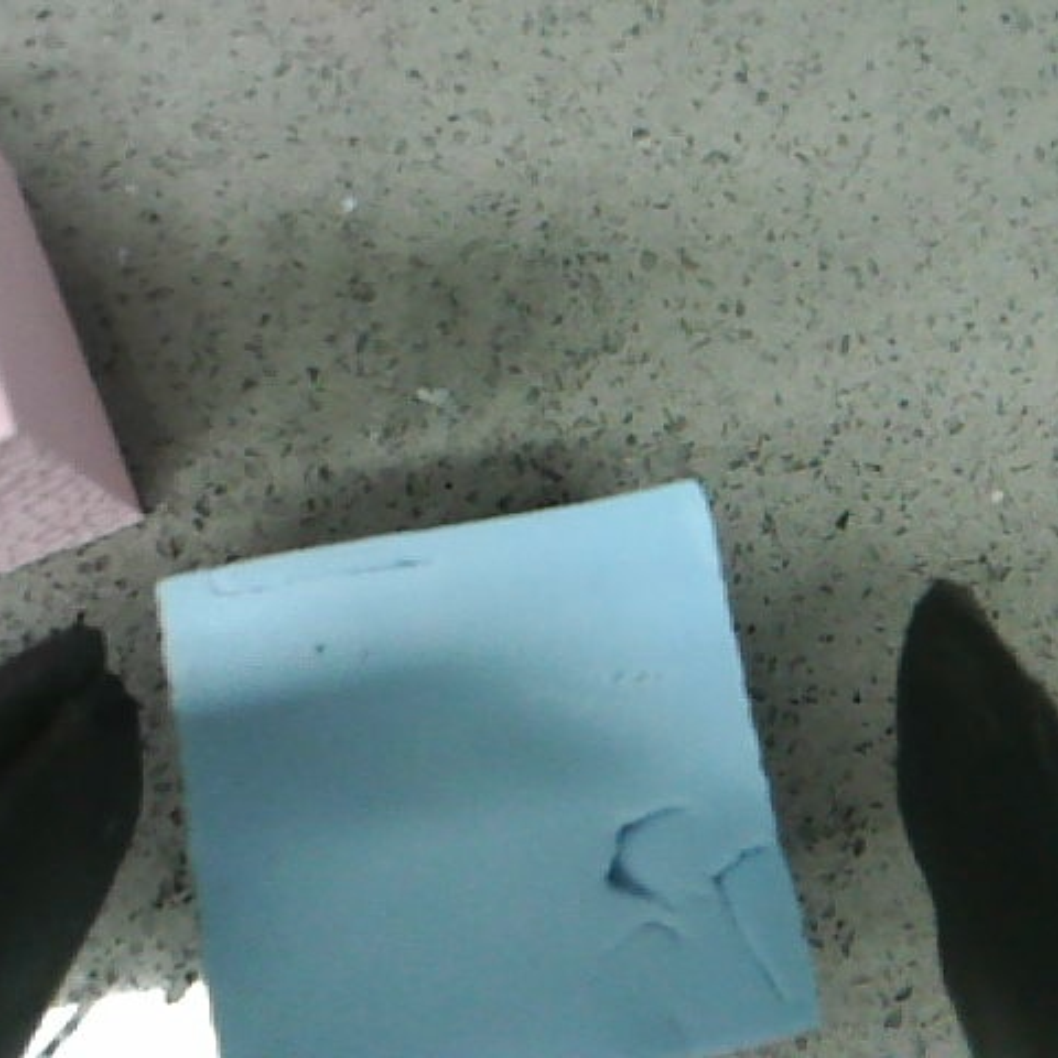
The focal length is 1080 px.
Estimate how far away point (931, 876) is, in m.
0.095
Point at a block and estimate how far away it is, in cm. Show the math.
Pixel: (483, 816)
Edge pixels: (193, 859), (759, 758)
Size in the image = sqrt((759 - 193)^2 + (859 - 758)^2) = 575 px
Physical size: about 6.0 cm
Depth = focal length * physical size / size in the image = 1080 * 6.0 / 575 = 11.3 cm
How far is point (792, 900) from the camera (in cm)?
11.6
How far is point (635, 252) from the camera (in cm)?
19.1
